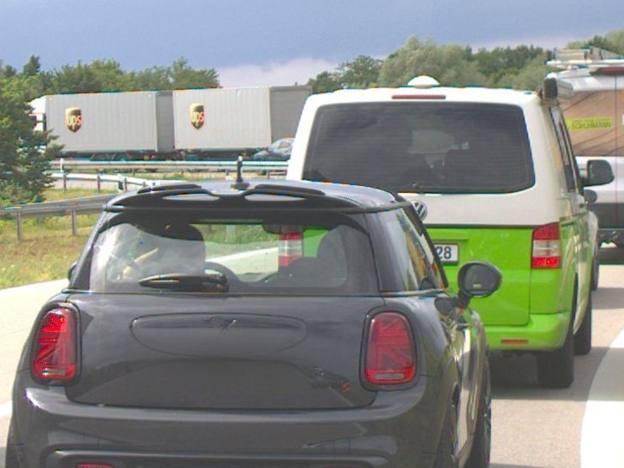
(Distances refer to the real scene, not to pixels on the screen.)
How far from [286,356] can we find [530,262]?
7.50 meters

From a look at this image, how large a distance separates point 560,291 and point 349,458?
302 inches

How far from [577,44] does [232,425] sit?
2629 cm

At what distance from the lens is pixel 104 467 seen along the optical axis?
11027 mm

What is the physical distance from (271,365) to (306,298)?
29 cm

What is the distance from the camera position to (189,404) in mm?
11006

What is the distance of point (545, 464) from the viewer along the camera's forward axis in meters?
14.8

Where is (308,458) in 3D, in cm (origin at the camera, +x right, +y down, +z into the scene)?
(-1, 82, 1089)

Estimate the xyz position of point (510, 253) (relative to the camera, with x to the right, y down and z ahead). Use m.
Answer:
(1.22, 0.12, 18.38)

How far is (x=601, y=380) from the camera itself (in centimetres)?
1989

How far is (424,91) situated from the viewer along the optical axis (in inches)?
823

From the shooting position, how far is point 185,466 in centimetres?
1095

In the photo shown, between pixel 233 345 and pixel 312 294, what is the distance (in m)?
0.35

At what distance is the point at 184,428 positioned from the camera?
11.0 m

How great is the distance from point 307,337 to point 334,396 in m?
0.28

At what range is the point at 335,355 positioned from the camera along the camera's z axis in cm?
1095

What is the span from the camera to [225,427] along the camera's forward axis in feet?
35.8

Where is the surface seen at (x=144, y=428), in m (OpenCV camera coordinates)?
(-0.62, 0.71, 10.95)
